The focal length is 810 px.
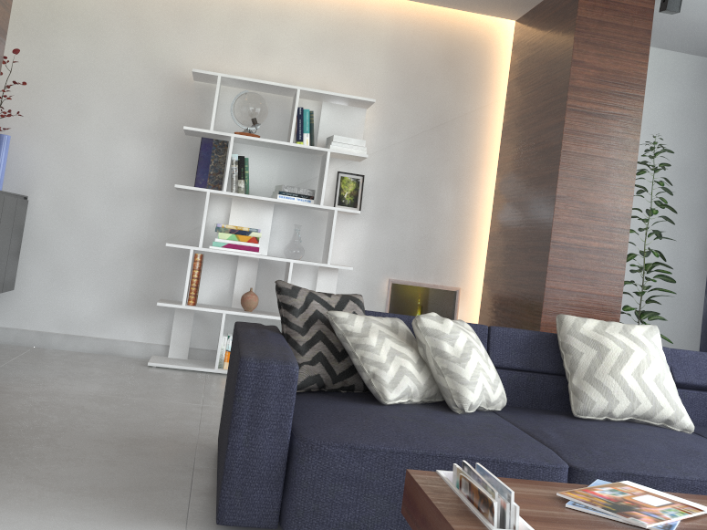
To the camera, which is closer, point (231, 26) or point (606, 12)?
point (606, 12)

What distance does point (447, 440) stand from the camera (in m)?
2.45

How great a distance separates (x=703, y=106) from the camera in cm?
561

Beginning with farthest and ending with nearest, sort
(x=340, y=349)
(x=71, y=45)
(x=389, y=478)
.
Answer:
(x=71, y=45) → (x=340, y=349) → (x=389, y=478)

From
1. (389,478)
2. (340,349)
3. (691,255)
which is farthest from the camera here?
(691,255)

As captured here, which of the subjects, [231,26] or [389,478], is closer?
[389,478]

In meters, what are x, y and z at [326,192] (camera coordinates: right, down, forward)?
(-0.18, -0.48, 5.33)

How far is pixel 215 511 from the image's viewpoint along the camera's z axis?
8.24 ft

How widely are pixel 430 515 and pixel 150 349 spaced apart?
3.76 m

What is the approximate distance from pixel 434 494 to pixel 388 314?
1542 millimetres

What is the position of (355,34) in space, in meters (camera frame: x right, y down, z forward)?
(0.01, -1.55, 5.33)

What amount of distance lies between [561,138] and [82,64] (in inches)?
118

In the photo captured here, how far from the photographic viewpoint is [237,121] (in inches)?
206

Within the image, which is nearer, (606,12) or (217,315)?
(606,12)

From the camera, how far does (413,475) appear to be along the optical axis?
1.88 m

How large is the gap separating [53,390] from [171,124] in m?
1.97

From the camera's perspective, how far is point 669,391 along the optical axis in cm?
316

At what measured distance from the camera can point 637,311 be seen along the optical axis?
5129 mm

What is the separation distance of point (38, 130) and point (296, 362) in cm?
341

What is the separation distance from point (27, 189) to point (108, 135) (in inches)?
23.1

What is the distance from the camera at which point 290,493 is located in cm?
230

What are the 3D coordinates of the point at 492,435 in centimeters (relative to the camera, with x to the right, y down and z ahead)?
(44, 54, 261)

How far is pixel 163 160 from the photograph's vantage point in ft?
16.9
